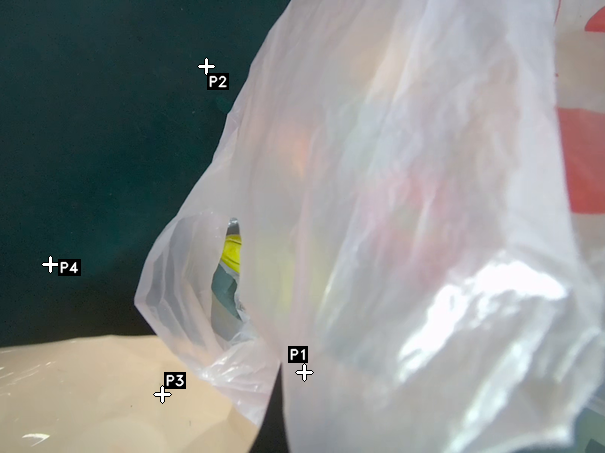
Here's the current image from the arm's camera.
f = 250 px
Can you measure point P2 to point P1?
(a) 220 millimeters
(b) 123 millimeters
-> a
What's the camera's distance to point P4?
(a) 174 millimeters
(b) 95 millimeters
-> a
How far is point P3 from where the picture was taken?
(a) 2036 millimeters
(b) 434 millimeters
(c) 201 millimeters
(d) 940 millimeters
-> c
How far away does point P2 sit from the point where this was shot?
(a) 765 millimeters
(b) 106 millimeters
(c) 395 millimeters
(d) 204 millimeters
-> d
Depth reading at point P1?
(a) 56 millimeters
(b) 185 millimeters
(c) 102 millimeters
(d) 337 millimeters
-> c
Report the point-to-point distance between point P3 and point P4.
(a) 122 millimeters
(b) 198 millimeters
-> a
